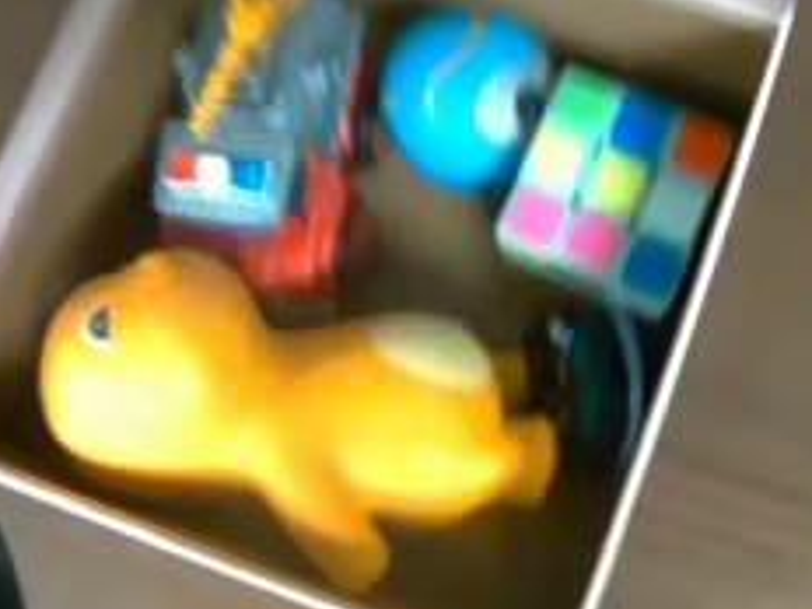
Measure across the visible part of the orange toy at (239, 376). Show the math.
Real size ≈ 12.4 cm
Edges: (73, 296), (492, 499)
Size in the image = sqrt((492 - 73)^2 + (499 - 296)^2) = 466 px
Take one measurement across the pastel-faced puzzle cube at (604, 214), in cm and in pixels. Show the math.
Real size ≈ 6.3 cm
Edges: (576, 285), (654, 94)
Size in the image = sqrt((654 - 576)^2 + (285 - 94)^2) = 206 px
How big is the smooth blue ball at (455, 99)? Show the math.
Real size ≈ 5.4 cm
Edges: (428, 176), (487, 14)
Size in the image = sqrt((487 - 428)^2 + (176 - 14)^2) = 172 px
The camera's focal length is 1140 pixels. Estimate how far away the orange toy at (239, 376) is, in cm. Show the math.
Distance = focal length * real size / size in the image = 1140 * 12.4 / 466 = 30.3 cm
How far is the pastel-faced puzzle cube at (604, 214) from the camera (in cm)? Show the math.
Distance = focal length * real size / size in the image = 1140 * 6.3 / 206 = 34.9 cm
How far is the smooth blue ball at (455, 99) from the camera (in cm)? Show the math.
Distance = focal length * real size / size in the image = 1140 * 5.4 / 172 = 35.8 cm
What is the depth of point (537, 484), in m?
0.321
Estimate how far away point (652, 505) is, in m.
0.375
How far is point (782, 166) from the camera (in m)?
0.404
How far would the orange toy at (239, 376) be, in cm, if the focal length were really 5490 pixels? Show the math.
Distance = focal length * real size / size in the image = 5490 * 12.4 / 466 = 146.1 cm
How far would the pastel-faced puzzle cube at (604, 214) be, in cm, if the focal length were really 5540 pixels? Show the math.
Distance = focal length * real size / size in the image = 5540 * 6.3 / 206 = 169.4 cm
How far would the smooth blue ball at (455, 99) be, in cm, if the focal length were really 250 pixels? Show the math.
Distance = focal length * real size / size in the image = 250 * 5.4 / 172 = 7.8 cm
